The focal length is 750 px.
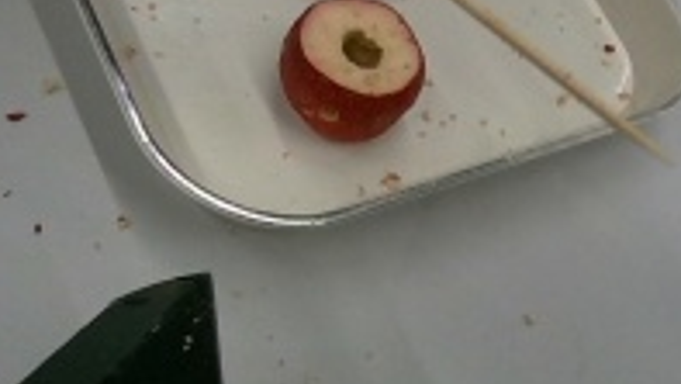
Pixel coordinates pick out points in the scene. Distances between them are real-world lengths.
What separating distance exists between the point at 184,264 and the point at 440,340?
0.183 ft

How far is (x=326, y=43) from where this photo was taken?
162mm

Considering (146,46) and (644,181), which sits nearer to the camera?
(146,46)

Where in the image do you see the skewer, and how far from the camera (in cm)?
(482, 8), 19.2 cm

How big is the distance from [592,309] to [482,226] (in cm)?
3.4

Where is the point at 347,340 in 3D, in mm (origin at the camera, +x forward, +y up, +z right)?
(157, -31, 2)

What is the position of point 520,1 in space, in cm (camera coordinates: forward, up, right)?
(21.2, 5.4, 5.1)

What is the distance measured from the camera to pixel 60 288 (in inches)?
5.79

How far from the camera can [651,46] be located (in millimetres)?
208

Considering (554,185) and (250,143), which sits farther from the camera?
(554,185)

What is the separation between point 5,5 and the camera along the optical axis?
0.172 metres

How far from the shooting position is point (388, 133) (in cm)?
17.9

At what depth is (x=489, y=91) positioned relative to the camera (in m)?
0.194

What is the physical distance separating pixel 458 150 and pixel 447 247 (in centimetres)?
2.5

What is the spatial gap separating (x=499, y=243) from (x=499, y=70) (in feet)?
0.161

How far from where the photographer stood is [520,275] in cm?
17.5

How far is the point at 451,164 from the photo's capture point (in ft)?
0.589

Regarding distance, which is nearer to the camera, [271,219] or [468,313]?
[271,219]
